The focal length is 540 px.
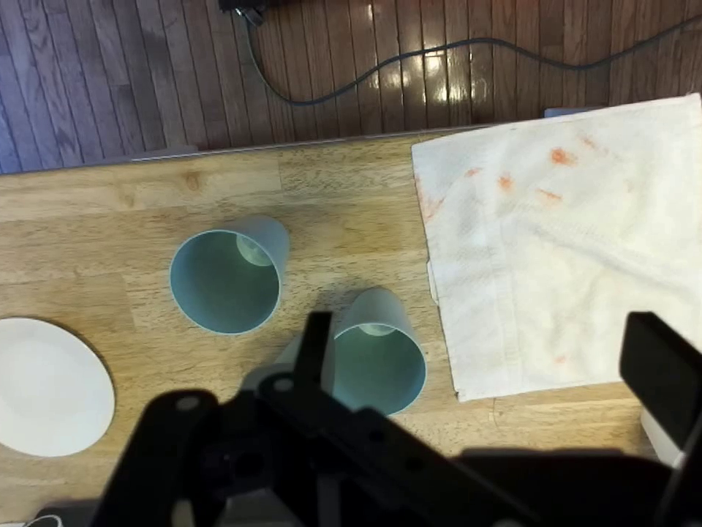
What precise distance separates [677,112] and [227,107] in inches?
46.33

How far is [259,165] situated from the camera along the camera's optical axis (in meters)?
0.529

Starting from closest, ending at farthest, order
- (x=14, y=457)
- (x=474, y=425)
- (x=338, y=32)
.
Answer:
(x=474, y=425) → (x=14, y=457) → (x=338, y=32)

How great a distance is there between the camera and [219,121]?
1452 millimetres

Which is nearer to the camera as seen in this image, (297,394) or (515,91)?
(297,394)

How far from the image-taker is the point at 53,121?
4.906 feet

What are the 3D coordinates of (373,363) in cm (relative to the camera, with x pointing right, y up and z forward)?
(2.2, -9.7, 51.9)

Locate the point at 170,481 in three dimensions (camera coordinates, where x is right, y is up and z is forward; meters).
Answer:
(-0.029, -0.035, 0.088)

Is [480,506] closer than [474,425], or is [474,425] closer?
[480,506]

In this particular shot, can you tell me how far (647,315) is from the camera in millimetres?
147

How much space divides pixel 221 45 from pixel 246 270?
40.68 inches

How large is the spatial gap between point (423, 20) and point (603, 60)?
1.527 ft

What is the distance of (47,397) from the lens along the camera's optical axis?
622mm

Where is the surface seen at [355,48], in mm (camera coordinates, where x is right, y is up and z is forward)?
(11, 543, 1361)

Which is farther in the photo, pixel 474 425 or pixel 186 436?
pixel 474 425

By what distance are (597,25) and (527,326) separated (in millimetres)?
1079

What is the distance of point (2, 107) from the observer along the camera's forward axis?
1.495 meters

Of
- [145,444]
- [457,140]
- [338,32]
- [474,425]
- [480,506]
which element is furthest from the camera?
[338,32]

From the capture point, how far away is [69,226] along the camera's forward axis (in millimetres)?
564

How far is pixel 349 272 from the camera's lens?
554 millimetres

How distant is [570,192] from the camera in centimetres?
50.7

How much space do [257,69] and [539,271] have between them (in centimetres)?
108.9

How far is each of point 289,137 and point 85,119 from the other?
21.81 inches
